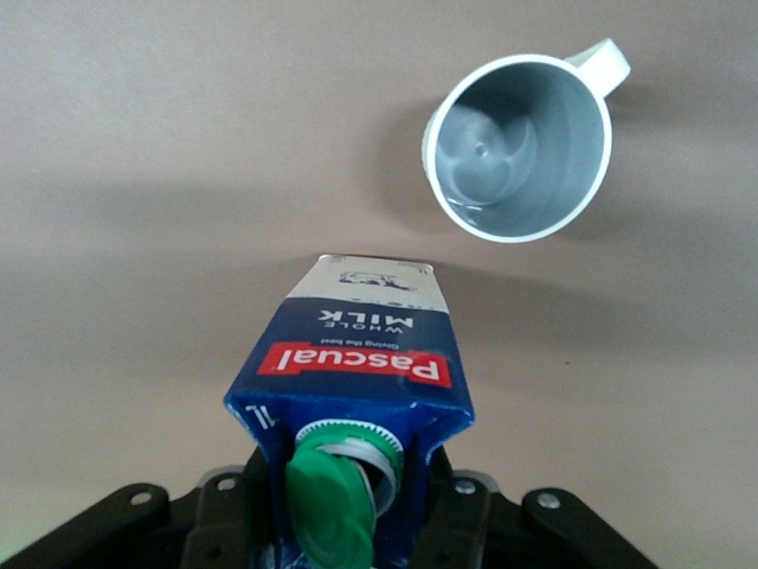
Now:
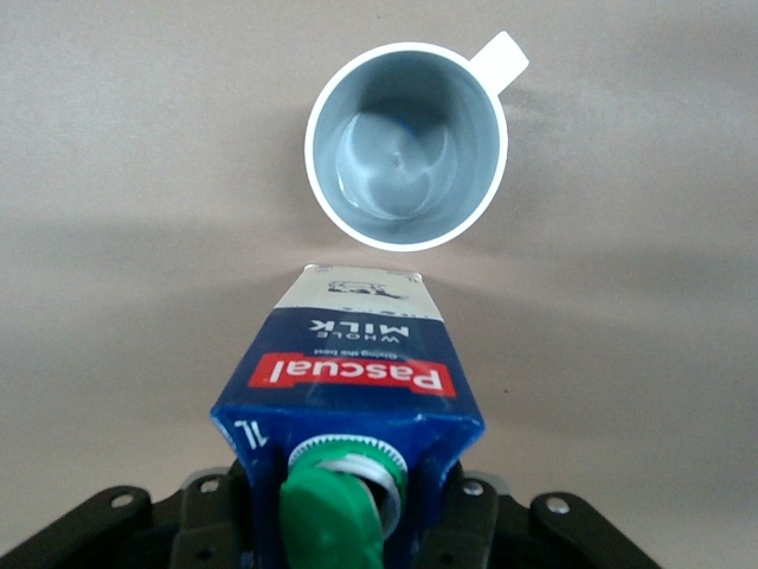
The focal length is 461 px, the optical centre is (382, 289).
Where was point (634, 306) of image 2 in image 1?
[693, 289]
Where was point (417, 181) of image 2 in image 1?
[498, 170]
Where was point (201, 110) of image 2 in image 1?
[296, 99]
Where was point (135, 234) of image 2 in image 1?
[231, 214]
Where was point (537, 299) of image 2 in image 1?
[602, 280]
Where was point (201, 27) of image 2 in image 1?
[299, 20]
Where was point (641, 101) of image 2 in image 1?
[718, 93]
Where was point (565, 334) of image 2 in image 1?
[626, 314]
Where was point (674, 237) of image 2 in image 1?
[738, 225]
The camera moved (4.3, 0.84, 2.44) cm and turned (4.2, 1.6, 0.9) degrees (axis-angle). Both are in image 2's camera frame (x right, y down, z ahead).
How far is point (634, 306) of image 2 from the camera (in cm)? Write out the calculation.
Match in image 1: (693, 289)
Lens distortion: small
Corrected for the turn = (693, 289) rotated by (-4.2, -1.6, -0.9) degrees = (676, 318)
Disparity in x = 676 - 634 = 42 px
Pixels from centre = 676 - 382 = 294 px
Depth = (focal length * move right - pixels from centre * move ahead) / disparity = (461 * 4.3 - 294 * 2.44) / 42 = (1982.3 - 717.36) / 42 = 1264.94 / 42 = 30.1 cm
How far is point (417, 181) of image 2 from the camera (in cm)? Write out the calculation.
Match in image 1: (498, 170)
Lens distortion: small
Corrected for the turn = (498, 170) rotated by (-4.2, -1.6, -0.9) degrees = (481, 204)
Disparity in x = 481 - 417 = 64 px
Pixels from centre = 481 - 382 = 99 px
Depth = (focal length * move right - pixels from centre * move ahead) / disparity = (461 * 4.3 - 99 * 2.44) / 64 = (1982.3 - 241.56) / 64 = 1740.74 / 64 = 27.2 cm
